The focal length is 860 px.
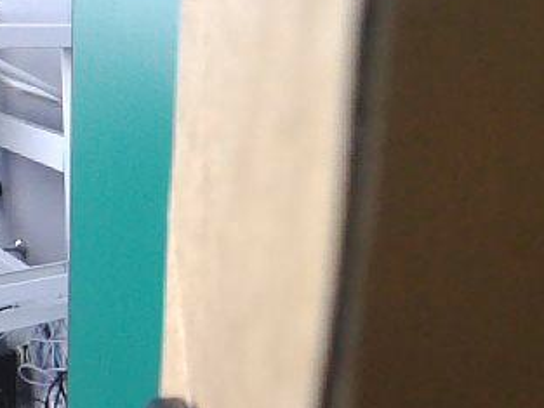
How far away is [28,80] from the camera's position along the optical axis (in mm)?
2218

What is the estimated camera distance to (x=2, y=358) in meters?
2.481

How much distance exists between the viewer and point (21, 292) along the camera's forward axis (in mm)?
1968

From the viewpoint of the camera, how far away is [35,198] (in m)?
2.361
